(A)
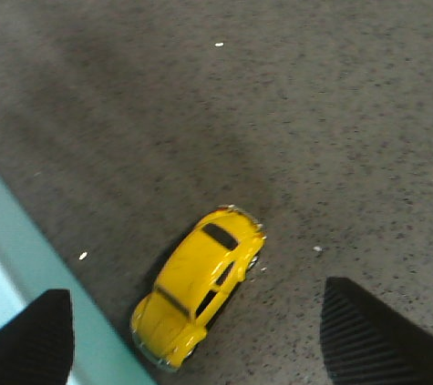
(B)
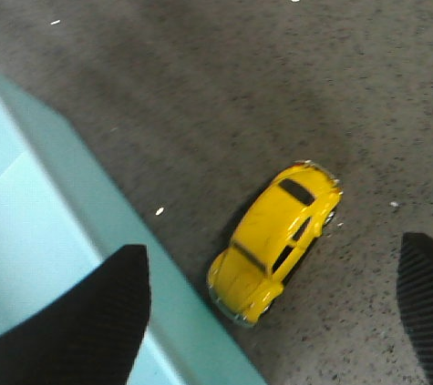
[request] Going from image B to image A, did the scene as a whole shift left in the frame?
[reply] yes
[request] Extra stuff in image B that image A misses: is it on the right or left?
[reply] left
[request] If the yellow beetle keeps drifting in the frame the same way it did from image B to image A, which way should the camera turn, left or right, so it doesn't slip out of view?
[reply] left
